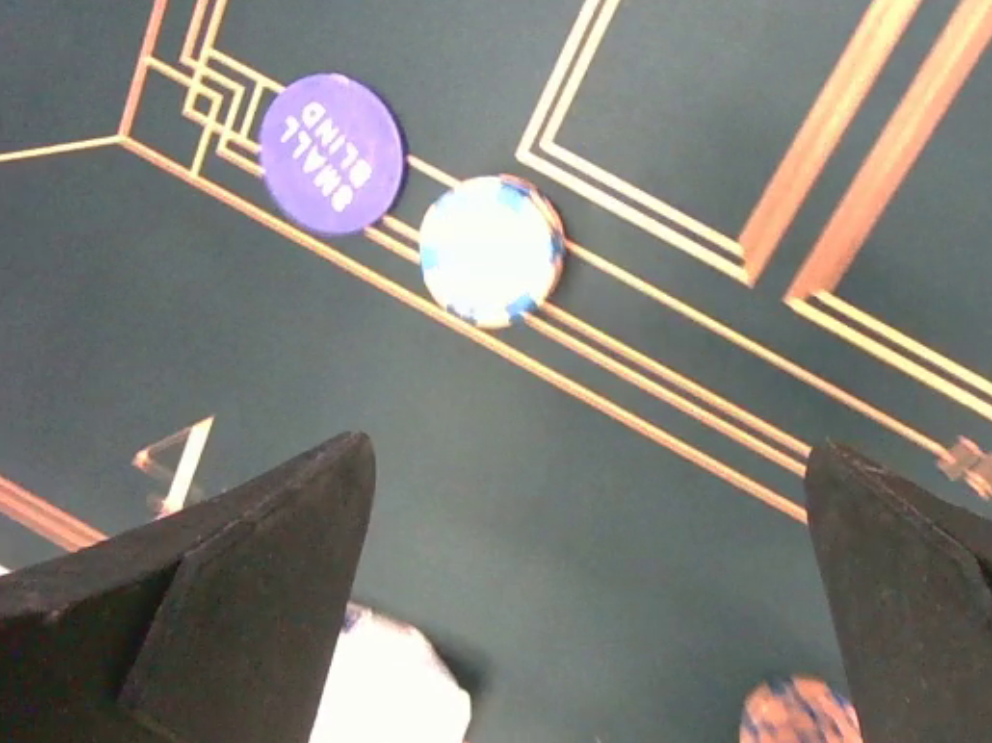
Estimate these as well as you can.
Can I get the width of the blue-white chip at (x=490, y=233)?
a: 2.1 cm b: 8.9 cm c: 1.0 cm d: 4.3 cm
Answer:
d
Estimate depth: the blue-white chip at (x=490, y=233).
a: 21.4 cm b: 9.2 cm c: 14.0 cm
Answer:
a
